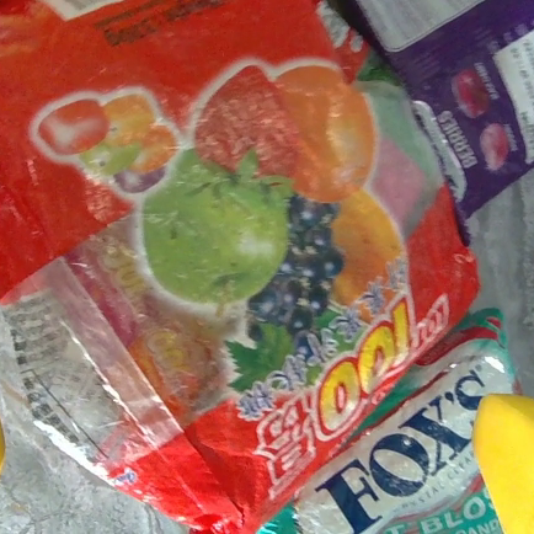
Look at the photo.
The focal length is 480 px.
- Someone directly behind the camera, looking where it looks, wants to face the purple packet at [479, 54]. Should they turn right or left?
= right
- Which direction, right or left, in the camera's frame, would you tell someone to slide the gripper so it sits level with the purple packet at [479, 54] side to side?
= right
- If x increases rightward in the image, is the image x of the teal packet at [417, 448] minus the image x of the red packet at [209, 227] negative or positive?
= positive
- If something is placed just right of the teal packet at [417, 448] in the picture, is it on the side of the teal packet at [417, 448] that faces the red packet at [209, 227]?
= no
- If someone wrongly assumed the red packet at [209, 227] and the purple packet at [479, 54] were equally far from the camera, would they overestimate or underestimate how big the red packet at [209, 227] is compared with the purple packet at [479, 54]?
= overestimate
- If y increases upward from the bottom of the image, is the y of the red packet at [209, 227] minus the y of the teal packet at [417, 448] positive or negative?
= positive
